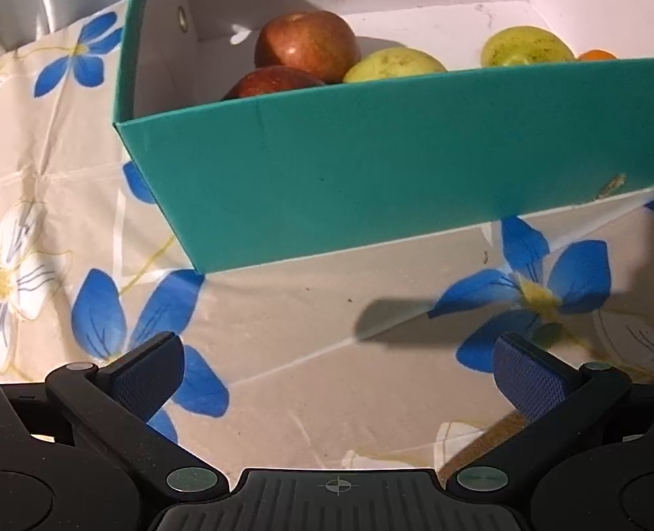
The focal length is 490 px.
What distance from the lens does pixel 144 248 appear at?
256 mm

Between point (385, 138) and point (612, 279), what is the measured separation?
150mm

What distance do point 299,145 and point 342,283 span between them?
0.087 m

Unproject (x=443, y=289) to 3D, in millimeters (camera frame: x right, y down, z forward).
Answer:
(56, 12, 235)

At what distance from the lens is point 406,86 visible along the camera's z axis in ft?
0.506

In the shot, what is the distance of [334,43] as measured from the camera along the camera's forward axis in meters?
0.252

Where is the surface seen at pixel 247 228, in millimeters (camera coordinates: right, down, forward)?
(-35, -16, 215)

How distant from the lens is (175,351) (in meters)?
0.128

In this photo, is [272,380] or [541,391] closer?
[541,391]

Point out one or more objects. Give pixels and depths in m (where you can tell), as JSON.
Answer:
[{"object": "teal box", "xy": [401, 165], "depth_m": 0.193}, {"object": "orange", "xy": [595, 55]}]

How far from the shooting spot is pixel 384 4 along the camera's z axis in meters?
0.339

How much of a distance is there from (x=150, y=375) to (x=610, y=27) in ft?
1.088

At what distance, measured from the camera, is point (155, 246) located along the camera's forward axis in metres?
0.256

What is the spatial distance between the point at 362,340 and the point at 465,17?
26.7cm

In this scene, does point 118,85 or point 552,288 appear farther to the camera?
point 552,288

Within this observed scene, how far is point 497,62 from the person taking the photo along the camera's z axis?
24.6cm

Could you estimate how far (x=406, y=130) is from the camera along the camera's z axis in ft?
0.570

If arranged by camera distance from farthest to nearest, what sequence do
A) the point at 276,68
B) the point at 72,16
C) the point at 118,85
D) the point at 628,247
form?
the point at 72,16, the point at 628,247, the point at 276,68, the point at 118,85
